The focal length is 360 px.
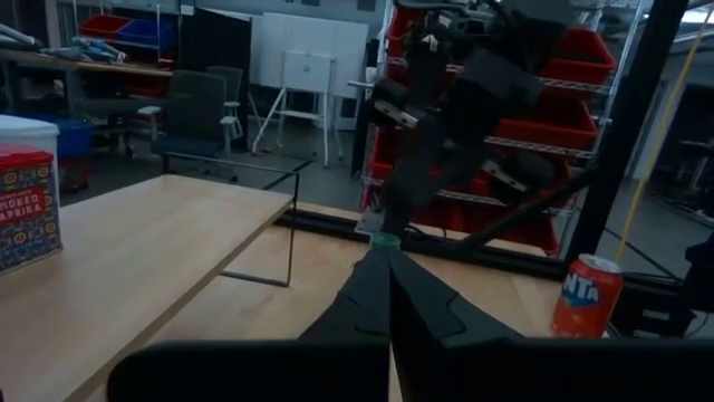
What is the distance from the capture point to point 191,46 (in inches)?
142.24

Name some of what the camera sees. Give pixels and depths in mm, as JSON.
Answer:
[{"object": "red tin", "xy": [22, 207], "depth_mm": 258}]

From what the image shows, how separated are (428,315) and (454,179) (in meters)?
0.296

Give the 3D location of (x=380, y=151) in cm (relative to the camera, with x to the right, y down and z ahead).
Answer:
(12.6, -30.9, 211.2)

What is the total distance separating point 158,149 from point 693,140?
6.105 metres

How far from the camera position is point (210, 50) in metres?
3.724

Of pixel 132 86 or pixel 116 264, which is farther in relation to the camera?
pixel 132 86

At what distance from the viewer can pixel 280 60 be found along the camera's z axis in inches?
191.27

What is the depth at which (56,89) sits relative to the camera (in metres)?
3.258

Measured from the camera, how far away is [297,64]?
15.929 ft

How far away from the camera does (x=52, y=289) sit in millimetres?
248

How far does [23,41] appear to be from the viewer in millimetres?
3065

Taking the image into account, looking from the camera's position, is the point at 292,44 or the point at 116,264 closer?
the point at 116,264

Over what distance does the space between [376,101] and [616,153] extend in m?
0.530

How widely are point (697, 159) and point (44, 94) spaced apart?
7329mm

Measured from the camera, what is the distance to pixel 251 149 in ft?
15.865

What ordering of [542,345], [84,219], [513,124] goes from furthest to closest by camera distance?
1. [513,124]
2. [84,219]
3. [542,345]

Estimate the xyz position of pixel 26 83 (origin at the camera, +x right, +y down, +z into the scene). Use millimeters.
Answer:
(-2912, -1058, 3129)
